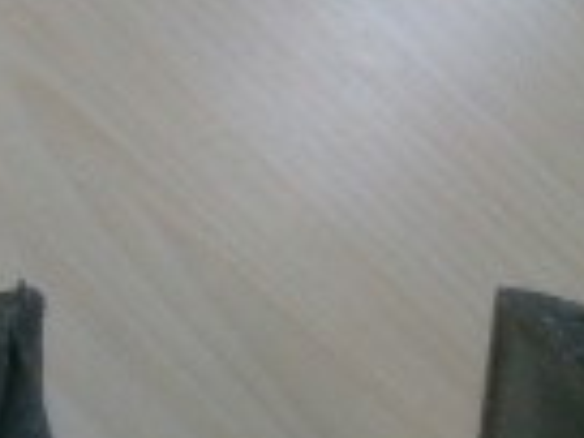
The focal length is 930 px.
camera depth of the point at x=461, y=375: 26 cm.
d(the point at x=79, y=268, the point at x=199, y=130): 6 cm.
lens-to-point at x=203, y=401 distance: 21 cm.
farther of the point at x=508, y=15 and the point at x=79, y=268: The point at x=508, y=15.
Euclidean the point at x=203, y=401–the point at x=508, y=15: 21 cm.
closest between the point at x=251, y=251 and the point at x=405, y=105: The point at x=251, y=251.
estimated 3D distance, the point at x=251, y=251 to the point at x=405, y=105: 9 cm.
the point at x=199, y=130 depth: 25 cm.
